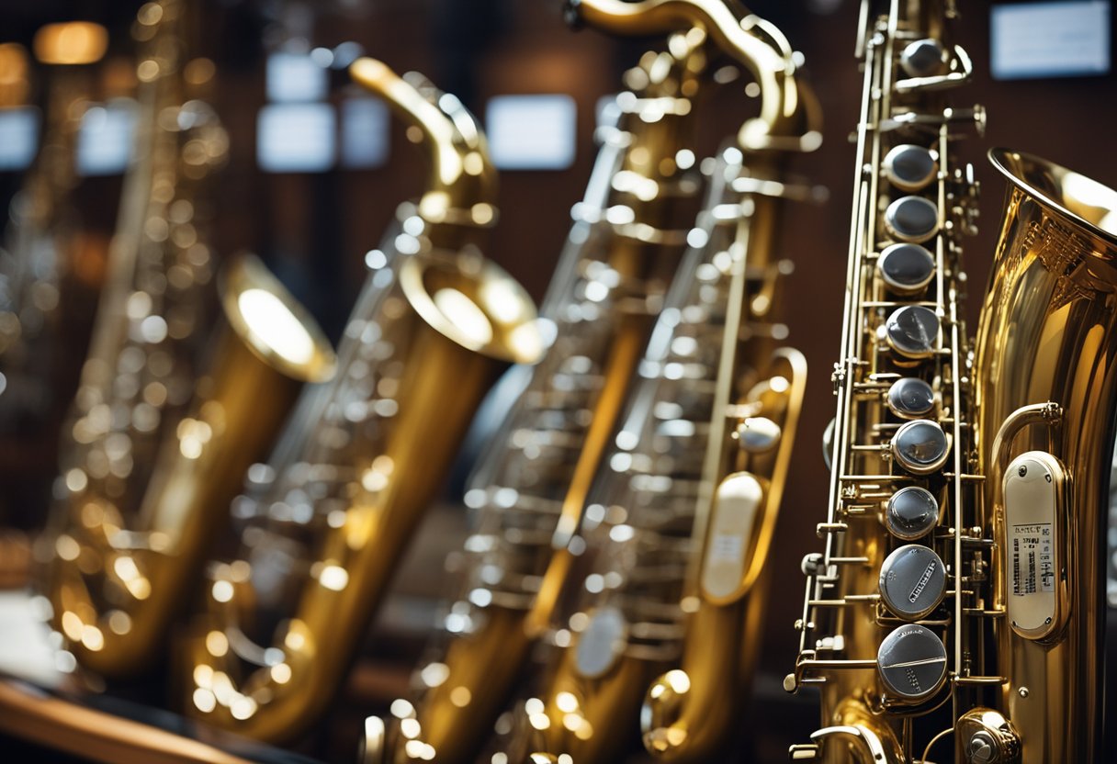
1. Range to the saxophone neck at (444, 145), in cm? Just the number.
141.1
